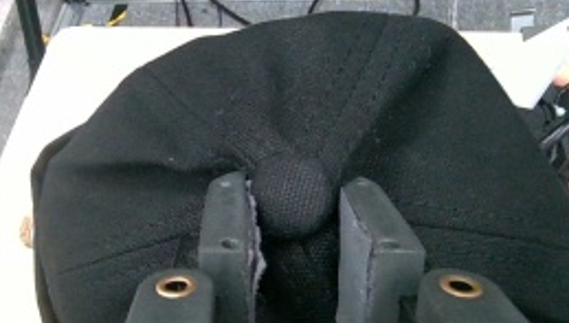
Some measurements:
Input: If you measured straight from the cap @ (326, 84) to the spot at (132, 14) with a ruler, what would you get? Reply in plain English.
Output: That's roughly 1438 millimetres.
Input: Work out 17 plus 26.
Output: 17 plus 26 is 43.
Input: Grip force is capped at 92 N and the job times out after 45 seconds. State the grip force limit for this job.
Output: The grip force limit is 92 N.
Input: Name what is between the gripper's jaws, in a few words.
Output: The cap's round top button
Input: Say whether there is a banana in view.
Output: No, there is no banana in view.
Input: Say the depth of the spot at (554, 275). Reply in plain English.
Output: Around 115 millimetres.
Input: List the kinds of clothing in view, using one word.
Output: Cap
